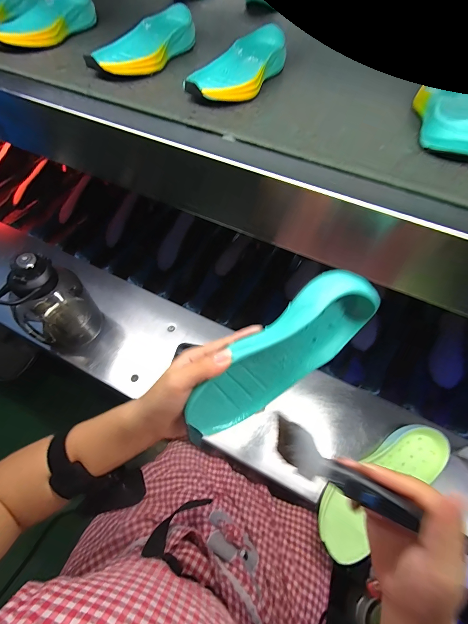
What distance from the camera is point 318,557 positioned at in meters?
0.49

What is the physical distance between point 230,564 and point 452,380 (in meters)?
0.61

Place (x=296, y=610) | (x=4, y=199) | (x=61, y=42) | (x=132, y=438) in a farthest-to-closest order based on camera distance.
1. (x=4, y=199)
2. (x=61, y=42)
3. (x=296, y=610)
4. (x=132, y=438)

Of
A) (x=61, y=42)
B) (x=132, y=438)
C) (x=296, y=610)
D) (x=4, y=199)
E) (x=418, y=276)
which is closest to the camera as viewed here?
(x=132, y=438)

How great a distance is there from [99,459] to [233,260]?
59.8 centimetres

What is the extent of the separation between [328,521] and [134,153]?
74.6cm

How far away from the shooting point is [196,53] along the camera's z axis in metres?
0.51

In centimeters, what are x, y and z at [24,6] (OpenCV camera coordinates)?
(-40.4, -58.8, 55.4)

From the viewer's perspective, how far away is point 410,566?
194 mm

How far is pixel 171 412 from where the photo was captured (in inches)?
9.88

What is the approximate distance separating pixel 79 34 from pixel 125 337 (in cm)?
59.3

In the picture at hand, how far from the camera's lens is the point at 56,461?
27.6cm

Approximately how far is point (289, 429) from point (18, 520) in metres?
0.28

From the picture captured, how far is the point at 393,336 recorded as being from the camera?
2.594 feet

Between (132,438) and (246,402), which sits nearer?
(132,438)

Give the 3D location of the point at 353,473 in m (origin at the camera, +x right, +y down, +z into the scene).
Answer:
(0.085, 0.115, 0.205)

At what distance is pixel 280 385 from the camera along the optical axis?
0.30m

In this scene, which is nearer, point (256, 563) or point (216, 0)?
point (256, 563)

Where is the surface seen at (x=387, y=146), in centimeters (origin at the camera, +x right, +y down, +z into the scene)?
(18.8, -20.3, 35.2)

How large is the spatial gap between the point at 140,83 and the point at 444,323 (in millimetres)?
809

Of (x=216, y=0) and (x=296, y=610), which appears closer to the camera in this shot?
(x=296, y=610)

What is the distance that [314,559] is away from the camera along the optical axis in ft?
1.58

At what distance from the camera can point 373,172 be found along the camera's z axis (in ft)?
1.07
